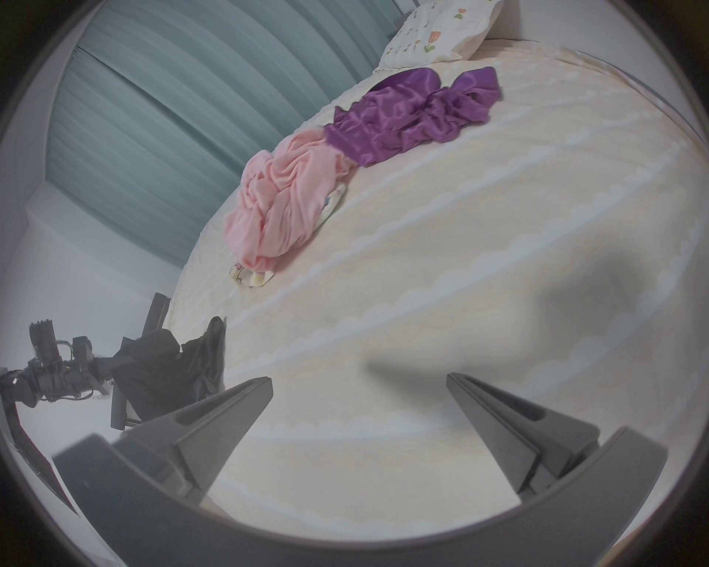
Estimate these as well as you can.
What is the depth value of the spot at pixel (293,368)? 6.7 inches
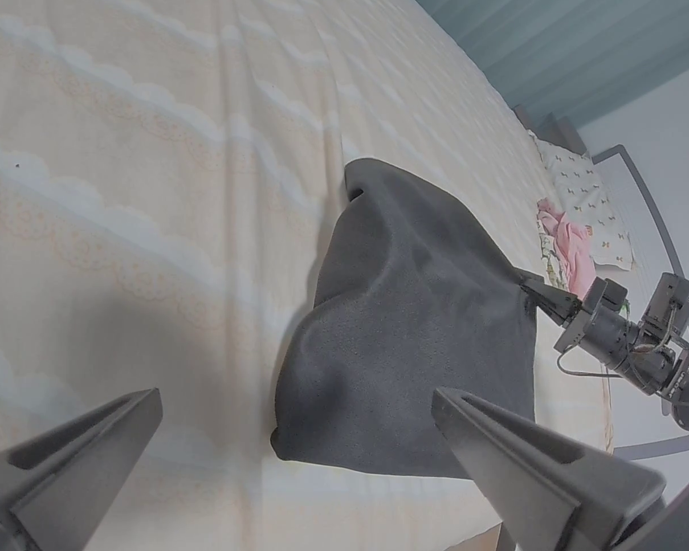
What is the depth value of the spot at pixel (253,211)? 5.9 inches
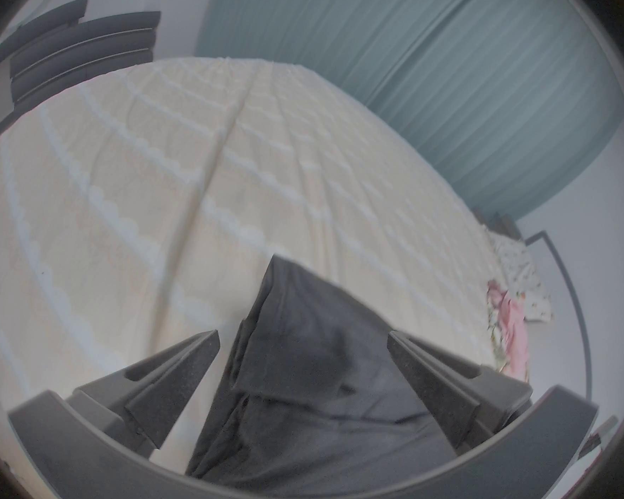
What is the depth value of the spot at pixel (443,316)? 10.2 inches
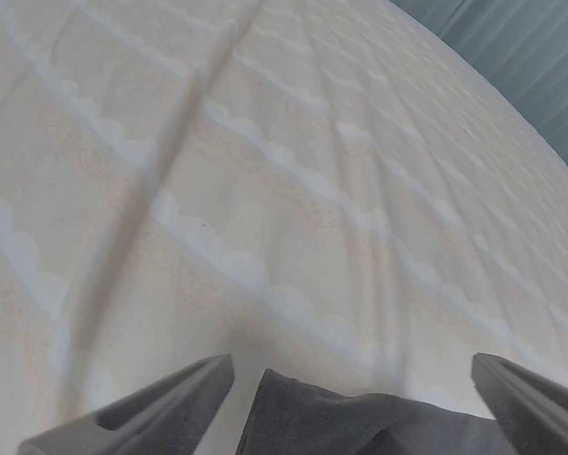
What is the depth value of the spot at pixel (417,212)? 7.7 inches
